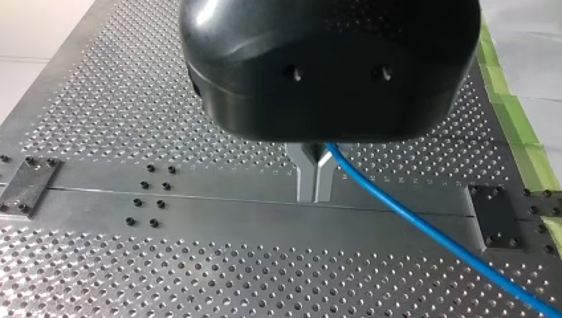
<question>Quick one: depth of the surface at (528, 155) in inches? Roughly is fine. Don't use digits.</question>
<answer>twenty-four inches</answer>
<question>depth check: the surface at (548, 73) vs the surface at (58, 200), which is farther</question>
<answer>the surface at (548, 73)</answer>
<question>Nearer to camera: the surface at (281, 297), or the surface at (100, 146)?</question>
<answer>the surface at (281, 297)</answer>
<question>If I'm looking through this camera, how far away is the surface at (146, 45) in inches? Roughly is fine. Don't use digits.</question>
<answer>thirty-one inches</answer>
<question>Would the surface at (89, 68) be more than 50 inches from the camera in this shot?</question>
<answer>no</answer>
